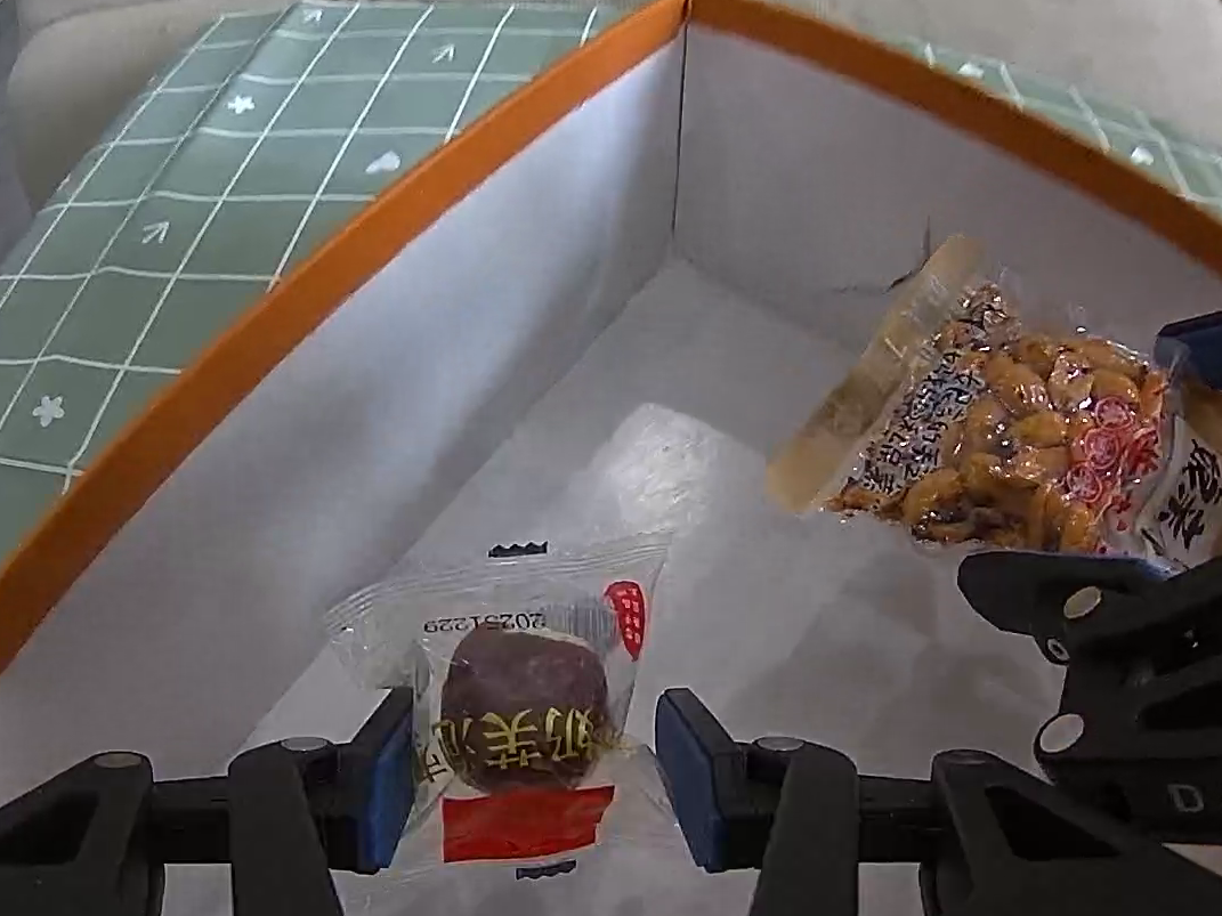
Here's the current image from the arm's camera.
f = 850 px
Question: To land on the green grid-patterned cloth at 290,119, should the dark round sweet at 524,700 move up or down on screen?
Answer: up

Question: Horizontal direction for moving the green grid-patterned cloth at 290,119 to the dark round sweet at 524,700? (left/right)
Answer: right

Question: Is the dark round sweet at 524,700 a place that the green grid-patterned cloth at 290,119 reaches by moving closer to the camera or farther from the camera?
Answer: closer

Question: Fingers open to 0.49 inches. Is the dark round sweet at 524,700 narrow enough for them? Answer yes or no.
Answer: No.

